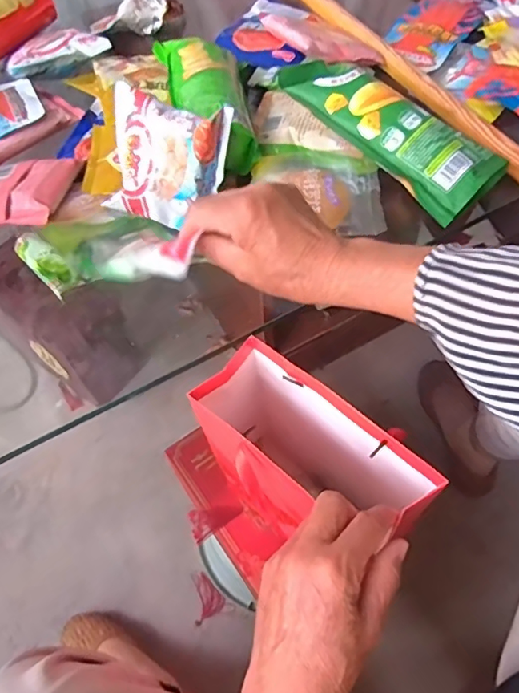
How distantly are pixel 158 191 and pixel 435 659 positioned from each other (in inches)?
27.53

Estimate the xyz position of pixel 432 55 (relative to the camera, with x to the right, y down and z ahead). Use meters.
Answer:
(0.211, -0.354, 0.634)

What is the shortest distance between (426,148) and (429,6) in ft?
1.172

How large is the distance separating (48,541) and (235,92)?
69.4 cm

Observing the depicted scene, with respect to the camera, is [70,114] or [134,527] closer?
[70,114]

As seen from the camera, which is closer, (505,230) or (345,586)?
(345,586)

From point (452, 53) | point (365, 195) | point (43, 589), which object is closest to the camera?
point (365, 195)

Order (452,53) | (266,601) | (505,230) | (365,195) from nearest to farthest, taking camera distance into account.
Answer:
(266,601)
(365,195)
(452,53)
(505,230)

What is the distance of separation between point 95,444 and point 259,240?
0.669 metres

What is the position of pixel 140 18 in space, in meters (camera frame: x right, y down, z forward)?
(-0.156, -0.429, 0.682)

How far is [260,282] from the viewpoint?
0.366 meters

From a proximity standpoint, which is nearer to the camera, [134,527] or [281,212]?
[281,212]

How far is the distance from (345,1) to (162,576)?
3.880ft

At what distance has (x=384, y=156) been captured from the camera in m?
0.490

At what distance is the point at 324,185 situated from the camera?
0.499 metres

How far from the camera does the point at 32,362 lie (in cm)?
98.0

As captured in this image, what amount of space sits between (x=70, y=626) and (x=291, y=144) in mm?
692

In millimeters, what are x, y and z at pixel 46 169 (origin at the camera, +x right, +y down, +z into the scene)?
(-208, -173, 509)

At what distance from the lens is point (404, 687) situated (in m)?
0.691

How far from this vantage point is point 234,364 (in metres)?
0.447

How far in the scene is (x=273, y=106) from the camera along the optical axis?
1.872 feet

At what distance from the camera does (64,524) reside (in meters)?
0.821

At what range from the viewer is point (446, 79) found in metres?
0.610
